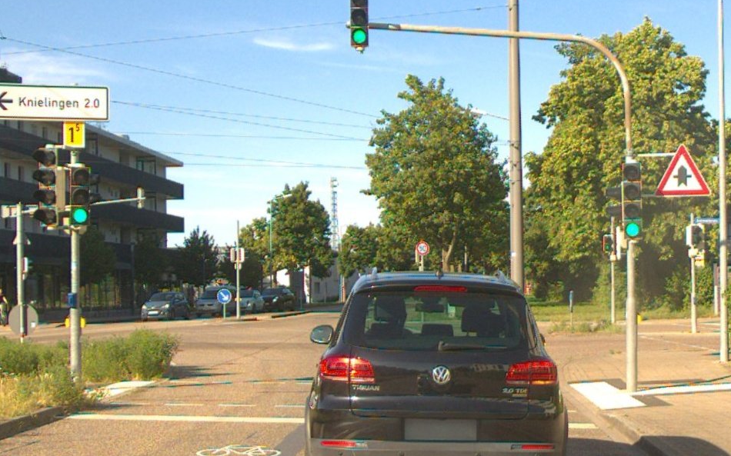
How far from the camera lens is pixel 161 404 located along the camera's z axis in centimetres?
1651

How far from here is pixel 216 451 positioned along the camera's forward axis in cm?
1188

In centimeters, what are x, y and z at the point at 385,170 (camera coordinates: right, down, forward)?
(114, -309, 6996)

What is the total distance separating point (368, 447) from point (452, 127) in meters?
58.7

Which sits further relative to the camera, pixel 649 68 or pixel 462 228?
pixel 462 228

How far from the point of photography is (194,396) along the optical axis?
17914 millimetres

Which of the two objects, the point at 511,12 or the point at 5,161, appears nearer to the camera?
the point at 511,12

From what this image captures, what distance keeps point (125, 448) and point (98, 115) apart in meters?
7.79

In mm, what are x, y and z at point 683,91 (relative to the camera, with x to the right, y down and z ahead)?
(13128, -5377, 50657)

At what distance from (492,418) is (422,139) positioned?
59.2 m

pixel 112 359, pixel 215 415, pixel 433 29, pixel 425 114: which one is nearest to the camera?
pixel 215 415

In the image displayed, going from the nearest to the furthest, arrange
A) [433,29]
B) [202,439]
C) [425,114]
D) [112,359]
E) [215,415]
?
[202,439] < [215,415] < [433,29] < [112,359] < [425,114]

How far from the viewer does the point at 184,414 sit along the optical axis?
15.4 metres

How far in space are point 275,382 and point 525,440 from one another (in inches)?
511

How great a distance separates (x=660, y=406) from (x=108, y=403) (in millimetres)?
7301

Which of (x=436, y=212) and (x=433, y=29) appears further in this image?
(x=436, y=212)

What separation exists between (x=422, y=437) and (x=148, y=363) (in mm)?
13664

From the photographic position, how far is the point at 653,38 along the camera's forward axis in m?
49.6

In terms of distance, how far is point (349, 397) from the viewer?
8036 millimetres

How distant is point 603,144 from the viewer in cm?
4779

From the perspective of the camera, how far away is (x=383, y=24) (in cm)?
1876

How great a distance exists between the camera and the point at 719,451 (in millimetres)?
11016

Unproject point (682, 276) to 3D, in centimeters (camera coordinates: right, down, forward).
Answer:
(1250, 182, 4824)
